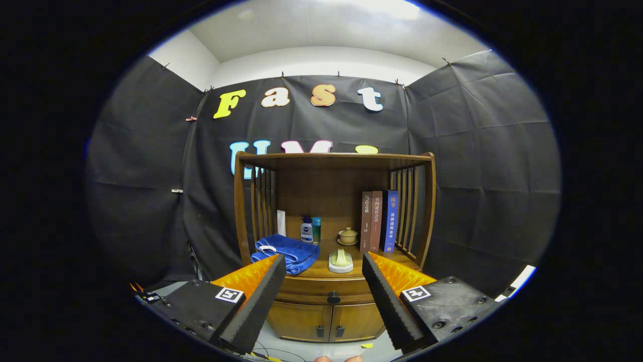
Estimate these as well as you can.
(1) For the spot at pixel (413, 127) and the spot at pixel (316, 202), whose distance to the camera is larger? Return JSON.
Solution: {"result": "spot at pixel (413, 127)"}
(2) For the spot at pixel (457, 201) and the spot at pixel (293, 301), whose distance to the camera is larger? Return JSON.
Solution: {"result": "spot at pixel (457, 201)"}
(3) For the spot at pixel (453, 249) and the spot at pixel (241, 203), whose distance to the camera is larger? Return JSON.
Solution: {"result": "spot at pixel (453, 249)"}
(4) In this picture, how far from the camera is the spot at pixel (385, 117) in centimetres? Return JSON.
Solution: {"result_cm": 114.3}
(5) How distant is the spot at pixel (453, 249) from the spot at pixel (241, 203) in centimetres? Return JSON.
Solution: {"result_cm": 110.4}
